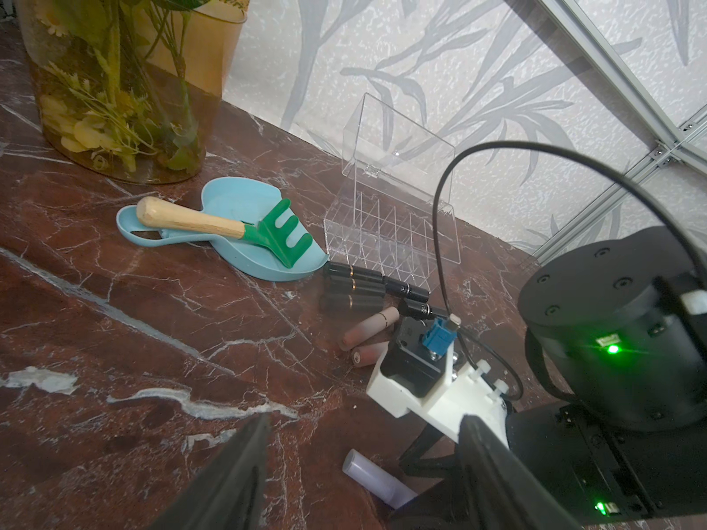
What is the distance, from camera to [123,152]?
0.291m

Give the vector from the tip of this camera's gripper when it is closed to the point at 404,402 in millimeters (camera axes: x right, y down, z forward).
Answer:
(28, 26, 80)

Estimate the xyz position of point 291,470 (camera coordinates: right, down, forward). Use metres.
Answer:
(-0.045, 0.140, 0.218)

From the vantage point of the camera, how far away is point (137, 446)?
186 mm

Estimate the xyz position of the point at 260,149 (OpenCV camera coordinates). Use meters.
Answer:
(-0.146, -0.171, 0.476)

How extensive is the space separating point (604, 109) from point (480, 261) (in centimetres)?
42.2

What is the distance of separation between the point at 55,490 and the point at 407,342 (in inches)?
7.84

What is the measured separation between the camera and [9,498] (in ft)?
0.499

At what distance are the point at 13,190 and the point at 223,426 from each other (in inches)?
9.68

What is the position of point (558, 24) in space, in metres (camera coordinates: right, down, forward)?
(0.353, -0.387, 0.496)

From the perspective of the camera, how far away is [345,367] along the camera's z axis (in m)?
0.296

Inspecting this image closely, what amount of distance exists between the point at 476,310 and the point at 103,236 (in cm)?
49.4

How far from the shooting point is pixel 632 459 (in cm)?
13.4

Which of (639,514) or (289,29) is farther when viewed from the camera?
(289,29)

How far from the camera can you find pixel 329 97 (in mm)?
569

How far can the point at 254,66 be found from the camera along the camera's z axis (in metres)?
0.523

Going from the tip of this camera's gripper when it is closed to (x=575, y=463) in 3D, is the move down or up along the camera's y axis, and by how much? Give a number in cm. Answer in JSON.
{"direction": "down", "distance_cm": 4.4}

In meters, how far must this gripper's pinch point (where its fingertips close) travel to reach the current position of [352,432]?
0.185

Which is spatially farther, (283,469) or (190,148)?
(190,148)

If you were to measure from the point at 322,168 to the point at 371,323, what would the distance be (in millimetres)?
319

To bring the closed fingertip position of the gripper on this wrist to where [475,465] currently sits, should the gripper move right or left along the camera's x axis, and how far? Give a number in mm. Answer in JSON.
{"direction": "right", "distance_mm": 31}

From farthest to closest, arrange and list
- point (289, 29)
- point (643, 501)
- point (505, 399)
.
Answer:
point (289, 29) > point (505, 399) > point (643, 501)

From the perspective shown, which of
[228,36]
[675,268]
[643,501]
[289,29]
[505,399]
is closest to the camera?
[675,268]

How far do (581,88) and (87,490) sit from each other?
0.890 metres

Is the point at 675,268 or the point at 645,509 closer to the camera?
the point at 675,268

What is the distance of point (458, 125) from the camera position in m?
0.631

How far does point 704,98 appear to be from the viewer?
0.635m
